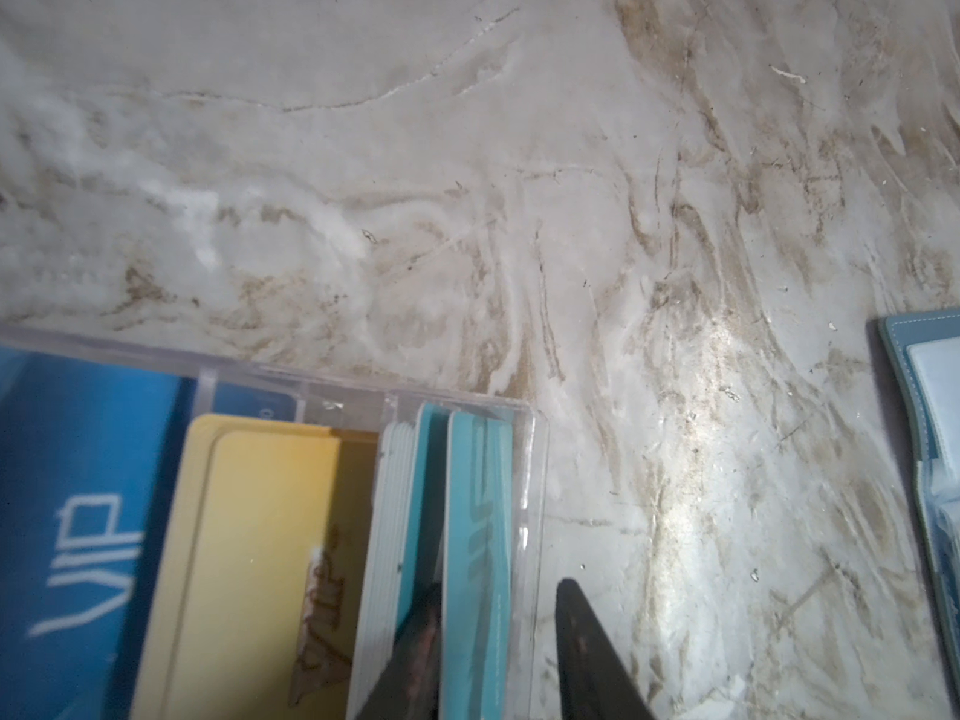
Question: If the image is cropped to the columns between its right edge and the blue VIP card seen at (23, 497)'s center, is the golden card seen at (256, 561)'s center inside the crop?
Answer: yes

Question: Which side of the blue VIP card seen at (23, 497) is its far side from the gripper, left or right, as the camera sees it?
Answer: left

